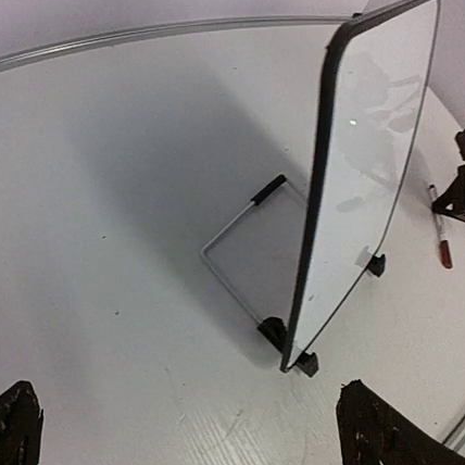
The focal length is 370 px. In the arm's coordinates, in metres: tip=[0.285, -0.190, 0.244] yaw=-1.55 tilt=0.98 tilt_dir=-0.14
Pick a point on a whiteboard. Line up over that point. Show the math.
Whiteboard: at (374, 76)
Spot straight below the gripper: (130, 405)
Offset right in the picture ≈ 0.081 m
Offset up in the picture ≈ 0.130 m
Picture right, in the arm's axes = (cos(yaw), sin(yaw)) = (cos(-1.55), sin(-1.55)) = (0.021, -1.000)
Picture up, in the arm's axes = (-sin(yaw), cos(yaw)) = (1.000, 0.021)
Move = offset right × picture right + offset up × picture up = 0.081 × (0.021, -1.000) + 0.130 × (1.000, 0.021) = (0.132, -0.078) m
New position = tip + move = (0.285, -0.190) + (0.132, -0.078) = (0.417, -0.268) m
Distance to move = √(0.132² + (-0.078)²) = 0.153 m
Lined up already (within 0.02 m)? 0.153 ≥ 0.02, so no
